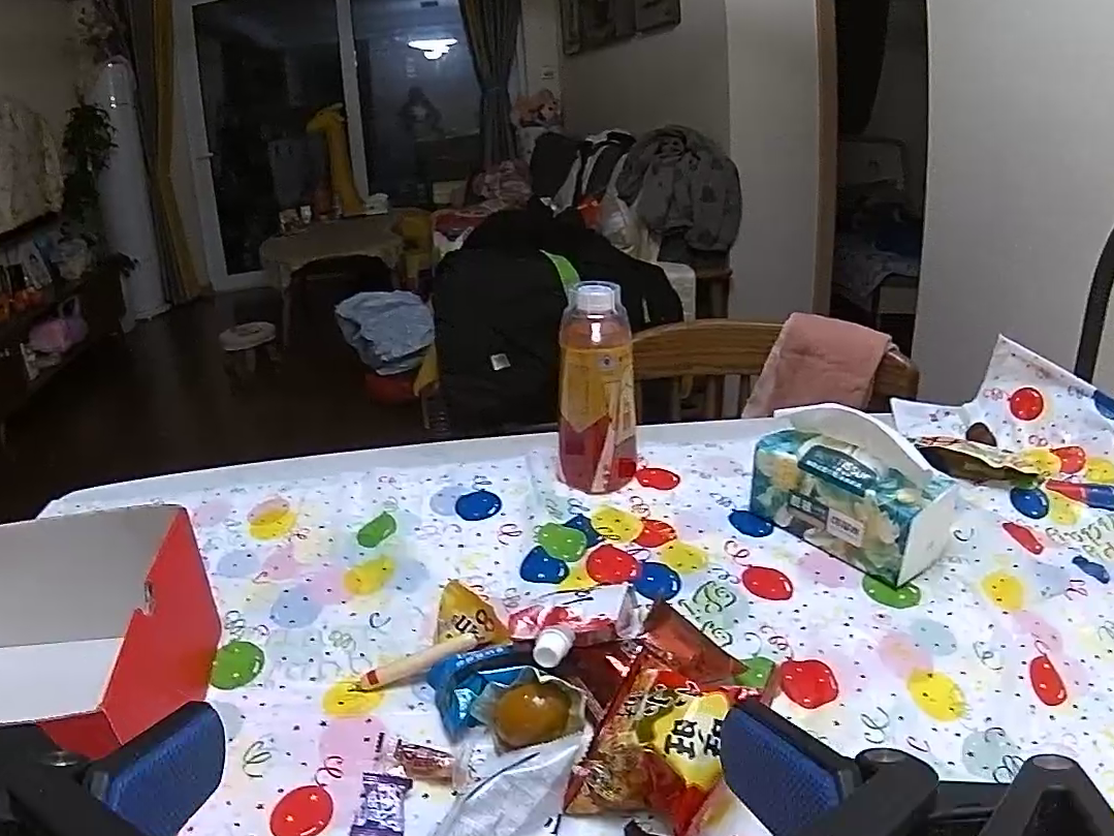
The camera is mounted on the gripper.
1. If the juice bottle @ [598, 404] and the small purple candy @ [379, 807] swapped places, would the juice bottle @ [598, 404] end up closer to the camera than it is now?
Yes.
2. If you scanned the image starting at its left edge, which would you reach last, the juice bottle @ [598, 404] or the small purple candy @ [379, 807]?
The juice bottle.
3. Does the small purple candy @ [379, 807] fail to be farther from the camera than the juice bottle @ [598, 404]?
Yes.
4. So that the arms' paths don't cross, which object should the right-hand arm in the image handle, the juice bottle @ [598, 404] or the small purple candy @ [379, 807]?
The juice bottle.
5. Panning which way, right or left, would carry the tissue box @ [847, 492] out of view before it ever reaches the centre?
Left.
